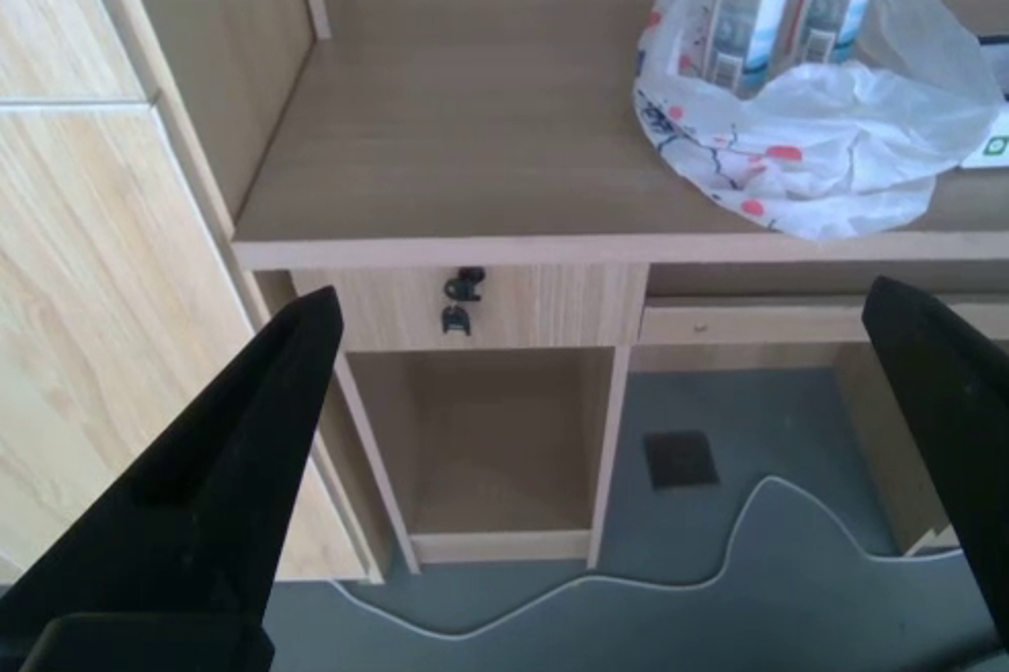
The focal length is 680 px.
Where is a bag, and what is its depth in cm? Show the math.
Pixel: (817, 156)
Opposite edges: (634, 100), (1001, 100)
Apparent span = 1001 - 634 = 367 px
Real span: about 27.2 cm
Depth = focal length * real span / apparent span = 680 * 27.2 / 367 = 50.4 cm
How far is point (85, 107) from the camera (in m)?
0.416
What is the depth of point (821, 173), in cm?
48.9
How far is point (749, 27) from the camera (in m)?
0.516
